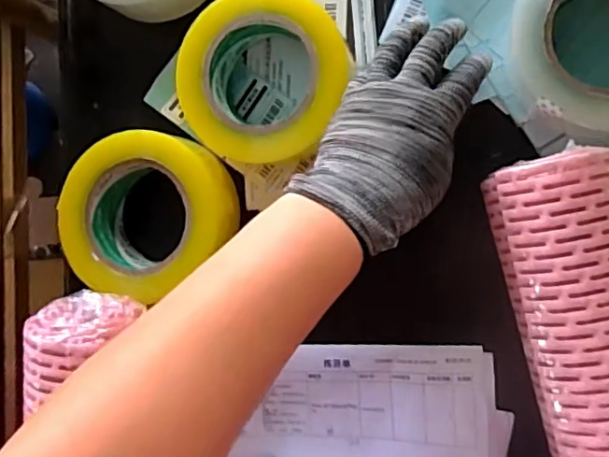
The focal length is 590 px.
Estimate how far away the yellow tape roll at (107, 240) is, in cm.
44.1
